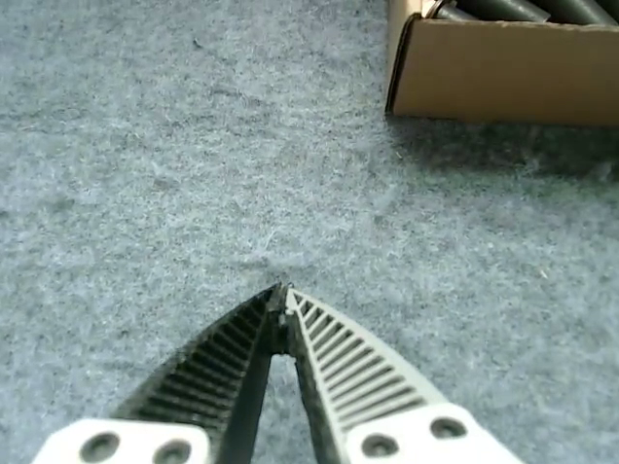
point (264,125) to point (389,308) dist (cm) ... 8.8
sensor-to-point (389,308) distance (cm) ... 15.2
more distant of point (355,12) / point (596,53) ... point (355,12)
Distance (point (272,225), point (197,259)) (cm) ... 3.0
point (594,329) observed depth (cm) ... 14.7
